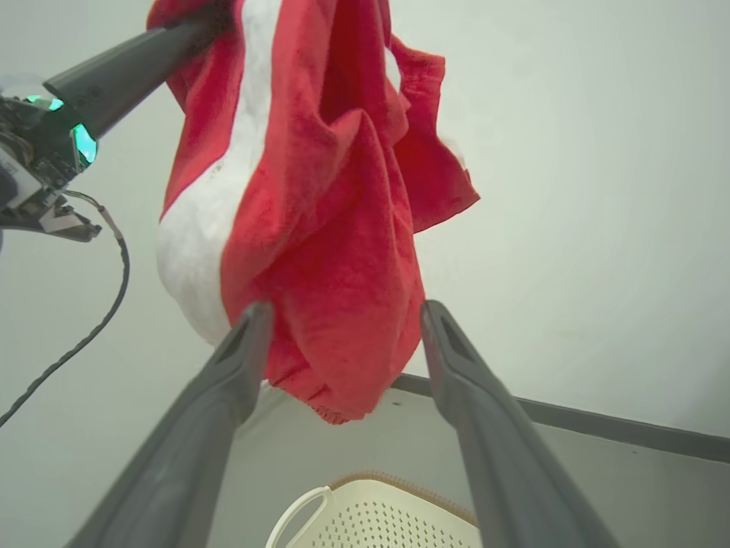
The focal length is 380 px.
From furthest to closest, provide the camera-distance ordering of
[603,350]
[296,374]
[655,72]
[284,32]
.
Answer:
[603,350], [655,72], [296,374], [284,32]

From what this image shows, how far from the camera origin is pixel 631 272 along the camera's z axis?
542 mm

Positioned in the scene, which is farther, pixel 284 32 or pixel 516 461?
pixel 284 32

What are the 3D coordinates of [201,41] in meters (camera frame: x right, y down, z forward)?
(-0.074, -0.105, 0.175)

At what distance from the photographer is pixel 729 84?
0.42 meters

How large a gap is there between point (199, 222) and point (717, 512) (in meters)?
0.77

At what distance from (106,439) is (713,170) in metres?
1.02

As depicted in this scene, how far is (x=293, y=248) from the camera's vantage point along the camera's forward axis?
0.446 ft

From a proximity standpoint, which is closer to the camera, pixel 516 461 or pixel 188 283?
pixel 516 461

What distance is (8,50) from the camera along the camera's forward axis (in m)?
0.66

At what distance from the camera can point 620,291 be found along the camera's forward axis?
1.829ft

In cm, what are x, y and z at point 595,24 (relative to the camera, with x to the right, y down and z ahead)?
(28.1, -30.5, 47.3)

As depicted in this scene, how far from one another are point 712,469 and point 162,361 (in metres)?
0.96

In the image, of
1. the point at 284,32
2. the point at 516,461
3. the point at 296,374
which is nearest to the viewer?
the point at 516,461

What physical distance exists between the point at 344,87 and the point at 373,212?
0.04 meters

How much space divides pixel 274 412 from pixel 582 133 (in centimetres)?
87.2

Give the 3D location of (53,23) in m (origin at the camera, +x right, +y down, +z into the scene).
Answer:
(-0.553, -0.445, 0.667)

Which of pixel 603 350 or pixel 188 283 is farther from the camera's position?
pixel 603 350

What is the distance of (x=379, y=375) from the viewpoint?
0.513 ft

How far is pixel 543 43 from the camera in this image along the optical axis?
51.0cm

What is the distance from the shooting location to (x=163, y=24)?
0.17m

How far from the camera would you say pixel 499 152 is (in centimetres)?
58.7

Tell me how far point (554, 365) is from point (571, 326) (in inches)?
3.34
